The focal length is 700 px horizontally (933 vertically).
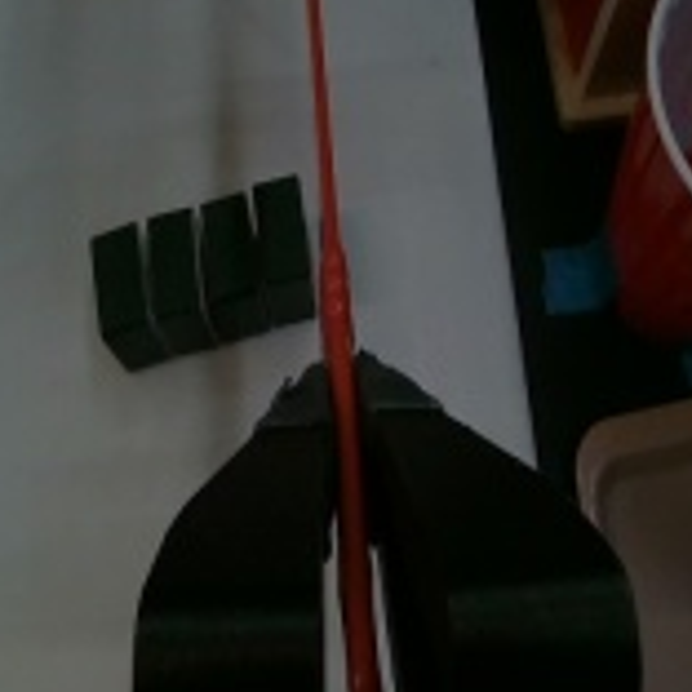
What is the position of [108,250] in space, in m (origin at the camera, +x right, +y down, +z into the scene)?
(-0.102, -0.031, 0.292)

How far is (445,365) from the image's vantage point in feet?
1.029

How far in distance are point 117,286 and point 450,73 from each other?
18.5 centimetres

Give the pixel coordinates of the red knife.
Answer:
(321,104)

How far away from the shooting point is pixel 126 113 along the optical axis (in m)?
0.354

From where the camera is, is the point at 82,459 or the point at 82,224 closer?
the point at 82,459

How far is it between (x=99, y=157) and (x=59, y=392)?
0.095 meters

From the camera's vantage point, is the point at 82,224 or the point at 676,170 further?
the point at 82,224

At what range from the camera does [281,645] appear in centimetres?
7.2

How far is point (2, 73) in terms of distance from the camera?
0.364 m

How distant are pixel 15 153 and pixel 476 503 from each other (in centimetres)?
33.5

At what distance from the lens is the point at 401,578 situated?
4.24 inches

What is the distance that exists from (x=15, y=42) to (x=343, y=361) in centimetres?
32.6

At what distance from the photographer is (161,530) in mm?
298

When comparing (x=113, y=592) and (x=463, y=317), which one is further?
(x=463, y=317)

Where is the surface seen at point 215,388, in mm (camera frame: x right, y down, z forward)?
(-60, 14, 314)

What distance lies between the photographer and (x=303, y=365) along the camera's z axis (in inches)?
12.43

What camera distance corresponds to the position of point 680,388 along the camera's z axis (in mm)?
309
